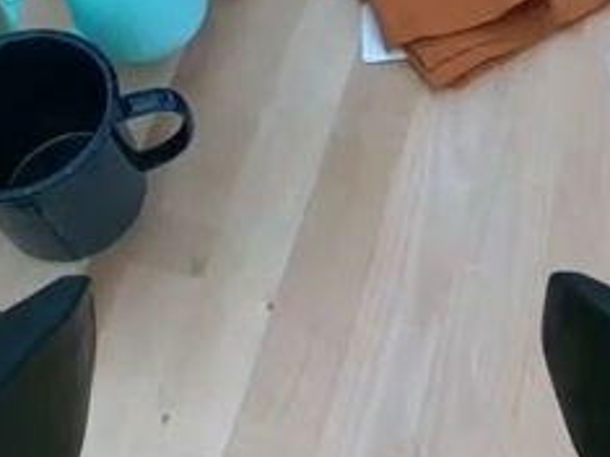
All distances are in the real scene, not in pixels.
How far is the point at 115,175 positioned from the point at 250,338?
0.12 metres

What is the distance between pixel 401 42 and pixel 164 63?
15.6 cm

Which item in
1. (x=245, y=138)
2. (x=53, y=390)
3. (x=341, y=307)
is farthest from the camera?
(x=245, y=138)

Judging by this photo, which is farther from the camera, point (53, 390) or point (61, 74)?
point (61, 74)

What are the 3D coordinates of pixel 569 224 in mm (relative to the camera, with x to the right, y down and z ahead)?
(152, -3, 498)

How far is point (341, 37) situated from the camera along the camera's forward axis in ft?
1.89

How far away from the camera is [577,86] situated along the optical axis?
0.54 metres

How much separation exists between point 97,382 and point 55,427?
0.40 metres

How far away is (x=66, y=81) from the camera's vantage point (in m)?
0.44

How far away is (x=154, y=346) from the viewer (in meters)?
0.48

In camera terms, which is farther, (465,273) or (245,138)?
(245,138)

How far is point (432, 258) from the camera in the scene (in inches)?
19.49

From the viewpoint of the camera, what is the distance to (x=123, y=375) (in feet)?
1.56

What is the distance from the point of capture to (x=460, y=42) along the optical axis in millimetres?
553

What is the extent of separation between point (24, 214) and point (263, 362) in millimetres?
156

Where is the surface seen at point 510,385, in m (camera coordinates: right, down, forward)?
(0.107, 0.082, 0.458)

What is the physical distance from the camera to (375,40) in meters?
0.57

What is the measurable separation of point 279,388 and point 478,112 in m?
0.21

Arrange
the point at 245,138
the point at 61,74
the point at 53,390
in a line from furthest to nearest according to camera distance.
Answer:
1. the point at 245,138
2. the point at 61,74
3. the point at 53,390

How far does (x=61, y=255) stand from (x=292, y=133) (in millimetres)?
171

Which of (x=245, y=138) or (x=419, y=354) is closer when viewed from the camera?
(x=419, y=354)

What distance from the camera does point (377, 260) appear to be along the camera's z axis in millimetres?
497

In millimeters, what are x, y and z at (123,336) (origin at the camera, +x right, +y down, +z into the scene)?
(-106, 62, 487)
